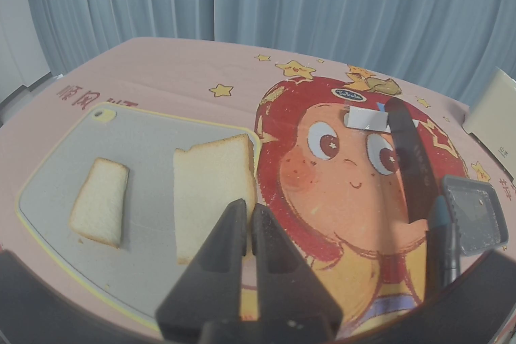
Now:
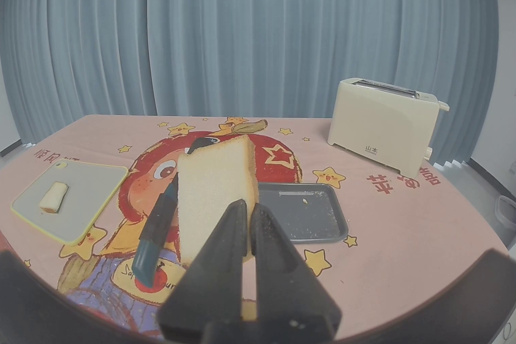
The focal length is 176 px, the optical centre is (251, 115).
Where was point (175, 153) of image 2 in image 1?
[317, 109]
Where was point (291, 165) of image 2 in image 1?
[455, 153]
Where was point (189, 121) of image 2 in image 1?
[301, 60]
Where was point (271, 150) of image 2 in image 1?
[429, 128]
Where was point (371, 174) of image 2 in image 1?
[499, 177]
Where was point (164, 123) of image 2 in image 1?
[263, 56]
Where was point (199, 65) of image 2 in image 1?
out of view
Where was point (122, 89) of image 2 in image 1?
[173, 12]
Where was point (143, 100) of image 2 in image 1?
[198, 27]
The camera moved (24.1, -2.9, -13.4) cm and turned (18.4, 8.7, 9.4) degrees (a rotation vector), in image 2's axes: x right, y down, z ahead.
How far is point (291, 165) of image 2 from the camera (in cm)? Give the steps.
Same point in image 1: (455, 153)
Lens distortion: too large to triangulate
Depth ≈ 34.8 cm
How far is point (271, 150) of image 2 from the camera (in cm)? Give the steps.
Same point in image 1: (429, 128)
Lens distortion: too large to triangulate
Depth ≈ 40.1 cm
